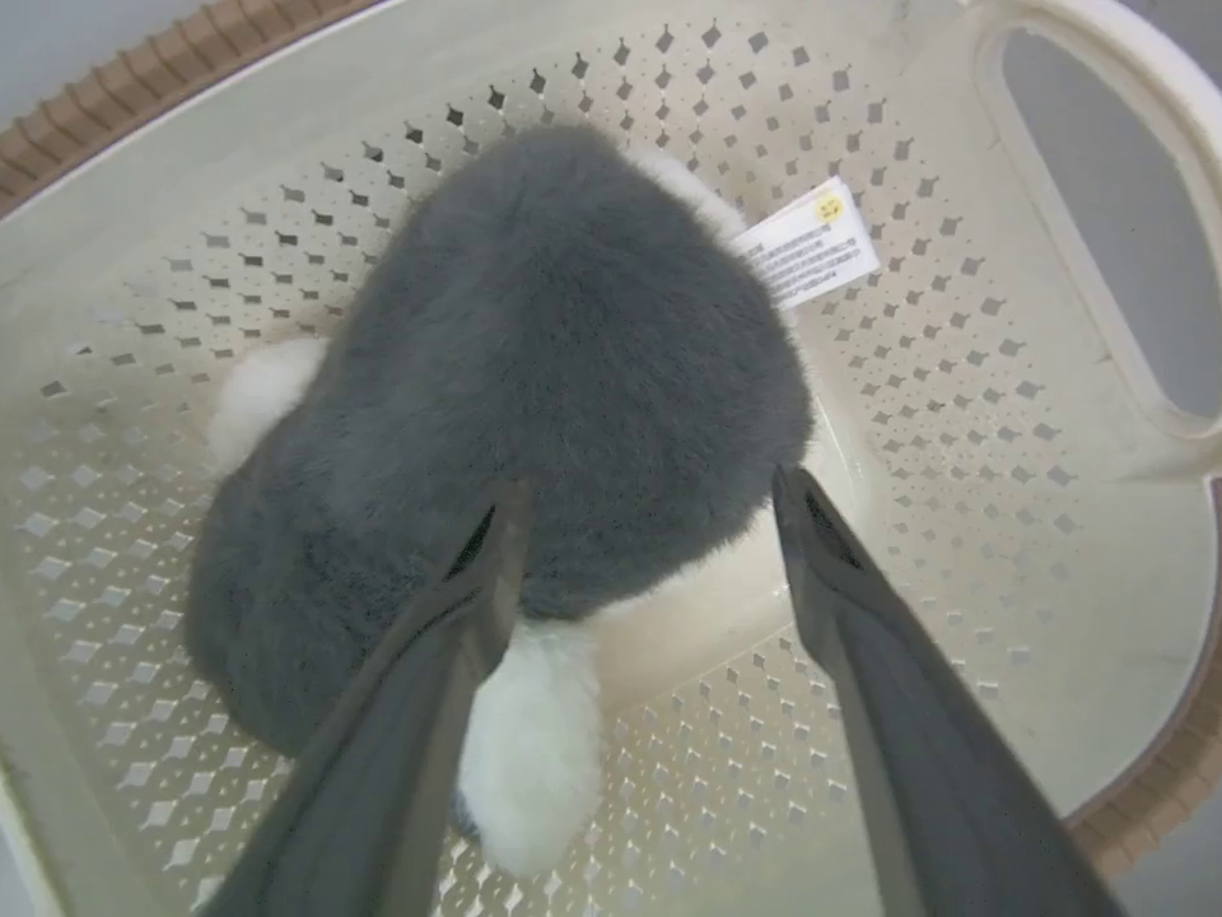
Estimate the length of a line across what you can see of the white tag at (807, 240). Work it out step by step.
Physical size ≈ 2.9 cm
Opposite edges: (786, 206), (836, 287)
Apparent size = sqrt((836 - 786)^2 + (287 - 206)^2) = 95 px
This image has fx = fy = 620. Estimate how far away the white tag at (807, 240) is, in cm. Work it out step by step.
Depth = focal length * physical size / apparent size = 620 * 2.9 / 95 = 18.9 cm
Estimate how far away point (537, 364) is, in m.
0.162
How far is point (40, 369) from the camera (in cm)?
17.0
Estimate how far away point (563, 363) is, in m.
0.163
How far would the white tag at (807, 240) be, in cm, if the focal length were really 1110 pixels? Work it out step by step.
Depth = focal length * physical size / apparent size = 1110 * 2.9 / 95 = 33.9 cm
